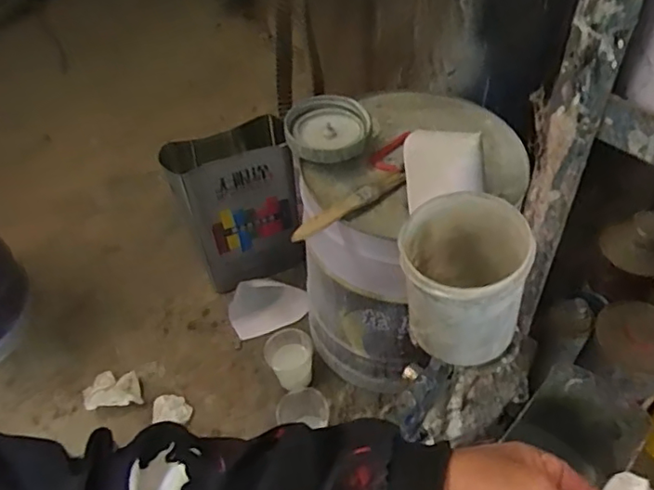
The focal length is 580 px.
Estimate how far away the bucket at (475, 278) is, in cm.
45.7
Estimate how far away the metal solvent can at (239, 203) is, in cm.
94.1
